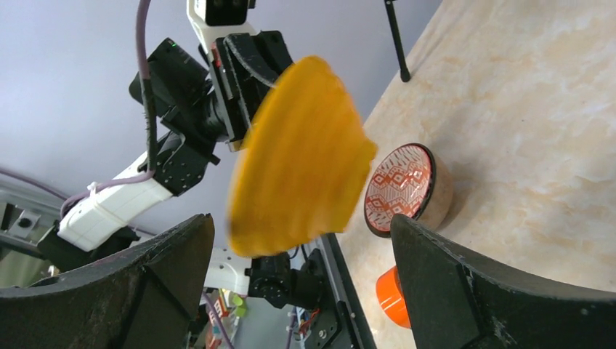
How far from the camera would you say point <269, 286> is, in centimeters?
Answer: Roughly 49.9 cm from the viewpoint.
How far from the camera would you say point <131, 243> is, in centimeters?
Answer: Roughly 48.1 cm from the viewpoint.
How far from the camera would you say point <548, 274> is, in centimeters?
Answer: Roughly 27.4 cm from the viewpoint.
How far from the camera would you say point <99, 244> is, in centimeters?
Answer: Roughly 44.1 cm from the viewpoint.
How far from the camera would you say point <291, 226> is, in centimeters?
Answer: Roughly 15.3 cm from the viewpoint.
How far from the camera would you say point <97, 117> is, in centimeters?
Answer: Roughly 66.8 cm from the viewpoint.
